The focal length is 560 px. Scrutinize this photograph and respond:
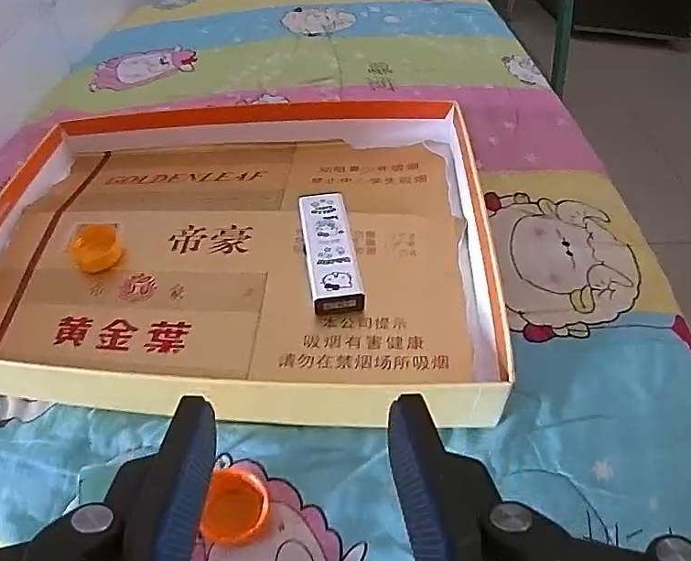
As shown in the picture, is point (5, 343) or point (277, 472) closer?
point (277, 472)

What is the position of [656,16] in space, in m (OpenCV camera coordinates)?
(1.261, -1.030, 1.811)

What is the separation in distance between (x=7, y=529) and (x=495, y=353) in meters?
0.228

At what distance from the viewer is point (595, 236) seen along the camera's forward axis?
314 millimetres

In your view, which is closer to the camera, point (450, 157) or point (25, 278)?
point (25, 278)

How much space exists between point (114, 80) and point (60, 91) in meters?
0.064

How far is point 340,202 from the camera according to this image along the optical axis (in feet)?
1.035

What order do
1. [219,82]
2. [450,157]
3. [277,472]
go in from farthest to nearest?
1. [219,82]
2. [450,157]
3. [277,472]

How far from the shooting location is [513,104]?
432 millimetres

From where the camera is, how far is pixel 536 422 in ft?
0.760

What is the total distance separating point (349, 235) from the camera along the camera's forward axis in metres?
0.298

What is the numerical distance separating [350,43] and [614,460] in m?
0.468

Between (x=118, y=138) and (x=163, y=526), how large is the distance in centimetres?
37.7

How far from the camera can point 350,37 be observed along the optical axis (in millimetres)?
552

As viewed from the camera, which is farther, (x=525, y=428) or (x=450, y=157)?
(x=450, y=157)

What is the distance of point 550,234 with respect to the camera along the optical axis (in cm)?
31.7

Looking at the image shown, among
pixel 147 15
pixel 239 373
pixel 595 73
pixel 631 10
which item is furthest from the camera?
pixel 631 10

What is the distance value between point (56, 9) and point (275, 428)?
57.2 centimetres

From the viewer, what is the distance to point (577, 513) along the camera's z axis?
0.656 feet

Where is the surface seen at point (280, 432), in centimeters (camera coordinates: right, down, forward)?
(-2.7, 6.5, 23.3)

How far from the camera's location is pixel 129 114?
1.255ft

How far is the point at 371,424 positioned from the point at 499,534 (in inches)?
6.15

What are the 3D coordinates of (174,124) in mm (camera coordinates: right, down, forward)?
(-124, -114, 387)
